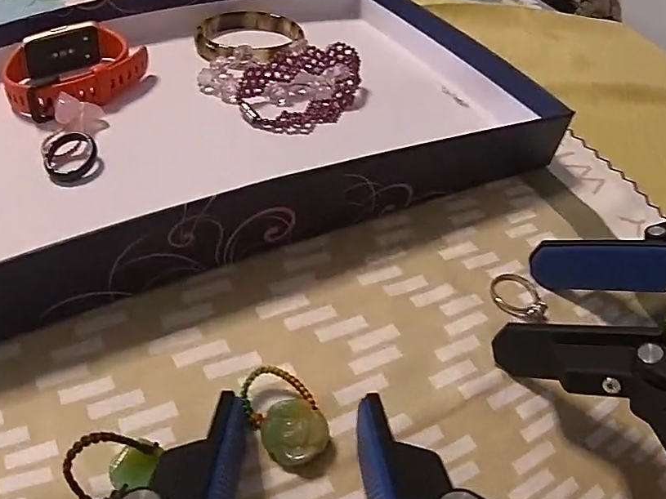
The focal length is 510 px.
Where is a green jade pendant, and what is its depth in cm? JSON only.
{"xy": [294, 433], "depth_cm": 11.8}
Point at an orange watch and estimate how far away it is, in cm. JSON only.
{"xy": [77, 60], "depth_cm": 22.7}
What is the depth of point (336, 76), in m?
0.222
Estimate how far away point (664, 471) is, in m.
0.124
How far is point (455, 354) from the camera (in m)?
0.148
